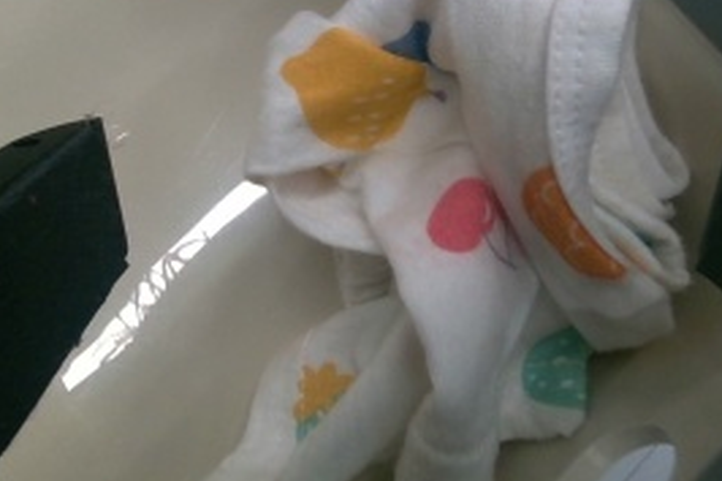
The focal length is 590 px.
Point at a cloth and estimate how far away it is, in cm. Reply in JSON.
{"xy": [462, 150], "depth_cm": 11.8}
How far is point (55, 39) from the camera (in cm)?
17.0
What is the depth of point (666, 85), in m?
0.114
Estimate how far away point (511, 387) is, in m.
0.128
